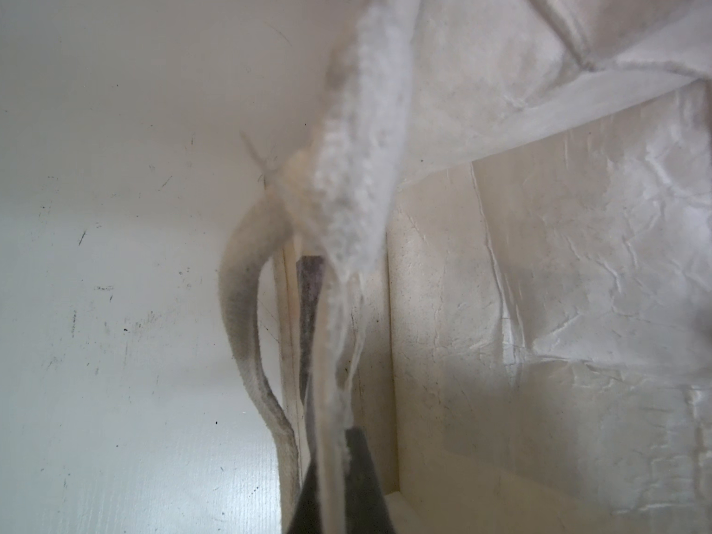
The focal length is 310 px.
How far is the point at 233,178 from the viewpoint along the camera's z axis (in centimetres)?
31.5

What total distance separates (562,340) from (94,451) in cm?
38.2

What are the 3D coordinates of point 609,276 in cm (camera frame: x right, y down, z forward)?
(16.4, 0.6, 20.8)

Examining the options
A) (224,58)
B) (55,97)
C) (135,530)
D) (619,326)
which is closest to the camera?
(619,326)

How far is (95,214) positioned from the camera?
0.268 meters

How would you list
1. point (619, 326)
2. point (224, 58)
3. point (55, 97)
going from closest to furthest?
point (619, 326)
point (55, 97)
point (224, 58)

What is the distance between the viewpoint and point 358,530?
0.065 metres

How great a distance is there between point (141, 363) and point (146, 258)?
87 millimetres

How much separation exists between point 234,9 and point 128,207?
241 mm

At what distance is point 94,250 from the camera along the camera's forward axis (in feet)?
0.862

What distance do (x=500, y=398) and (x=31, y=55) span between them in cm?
51.0

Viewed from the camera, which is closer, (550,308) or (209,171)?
(550,308)

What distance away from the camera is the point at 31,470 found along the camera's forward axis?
22.8 centimetres

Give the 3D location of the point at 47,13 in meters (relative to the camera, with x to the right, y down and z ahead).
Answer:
(-0.289, -0.222, 0.279)

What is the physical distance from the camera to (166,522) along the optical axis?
253mm

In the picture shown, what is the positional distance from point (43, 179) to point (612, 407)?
0.479m

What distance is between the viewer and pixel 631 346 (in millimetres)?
213

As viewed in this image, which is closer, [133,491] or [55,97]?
[133,491]

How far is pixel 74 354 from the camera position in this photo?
24.7 centimetres

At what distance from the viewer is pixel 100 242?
0.871 ft

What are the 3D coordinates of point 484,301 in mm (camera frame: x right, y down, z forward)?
(117, 30, 288)

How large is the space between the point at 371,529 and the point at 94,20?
44.0 cm

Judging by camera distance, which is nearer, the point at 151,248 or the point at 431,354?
the point at 151,248
